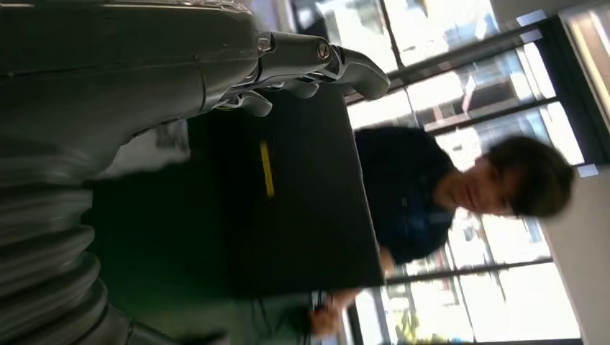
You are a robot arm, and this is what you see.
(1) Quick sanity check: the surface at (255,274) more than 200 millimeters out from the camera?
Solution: yes
